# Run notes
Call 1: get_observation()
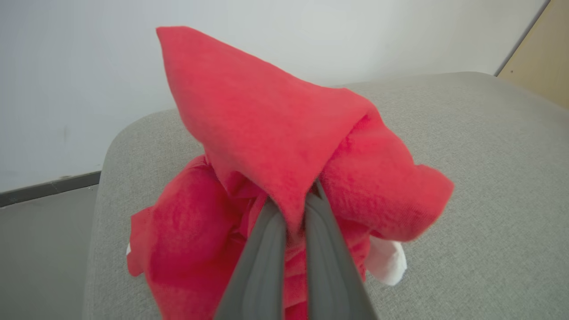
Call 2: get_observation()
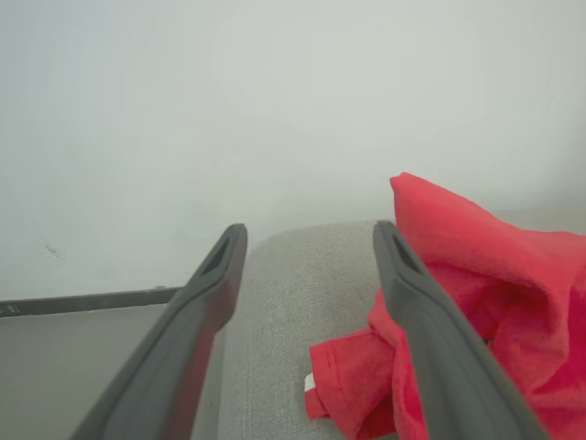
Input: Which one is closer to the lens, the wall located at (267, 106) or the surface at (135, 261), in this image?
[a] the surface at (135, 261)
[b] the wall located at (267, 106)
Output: b
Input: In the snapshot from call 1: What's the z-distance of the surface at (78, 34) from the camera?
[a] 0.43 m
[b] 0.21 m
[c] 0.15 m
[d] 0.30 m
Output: a
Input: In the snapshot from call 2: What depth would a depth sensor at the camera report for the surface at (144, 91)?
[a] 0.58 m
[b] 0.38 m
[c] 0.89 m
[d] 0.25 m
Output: a
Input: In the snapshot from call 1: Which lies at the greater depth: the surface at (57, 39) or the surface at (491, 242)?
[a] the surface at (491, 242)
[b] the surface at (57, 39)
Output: b
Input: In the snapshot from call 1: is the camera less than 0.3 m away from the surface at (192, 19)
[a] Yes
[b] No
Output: b
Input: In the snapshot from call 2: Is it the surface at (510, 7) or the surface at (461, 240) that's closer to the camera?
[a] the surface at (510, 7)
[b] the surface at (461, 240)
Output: b
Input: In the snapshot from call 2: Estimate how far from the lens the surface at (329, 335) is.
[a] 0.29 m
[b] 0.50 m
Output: a
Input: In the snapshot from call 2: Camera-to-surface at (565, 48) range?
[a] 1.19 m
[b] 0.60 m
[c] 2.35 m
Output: b
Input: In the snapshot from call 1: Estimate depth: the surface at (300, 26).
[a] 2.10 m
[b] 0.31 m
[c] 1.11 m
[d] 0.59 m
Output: d
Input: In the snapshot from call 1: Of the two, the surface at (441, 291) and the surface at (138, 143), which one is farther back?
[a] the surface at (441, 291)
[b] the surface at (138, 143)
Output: b
